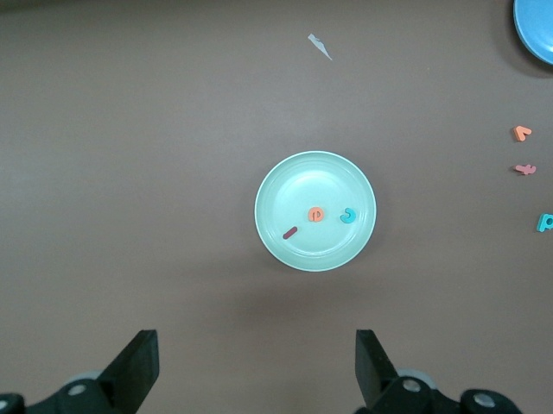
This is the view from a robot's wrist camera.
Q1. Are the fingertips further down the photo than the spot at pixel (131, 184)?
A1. yes

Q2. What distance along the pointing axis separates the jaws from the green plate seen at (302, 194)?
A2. 402mm

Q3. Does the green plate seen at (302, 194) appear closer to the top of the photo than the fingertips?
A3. yes

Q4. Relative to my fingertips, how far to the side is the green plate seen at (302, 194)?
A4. 49mm to the right

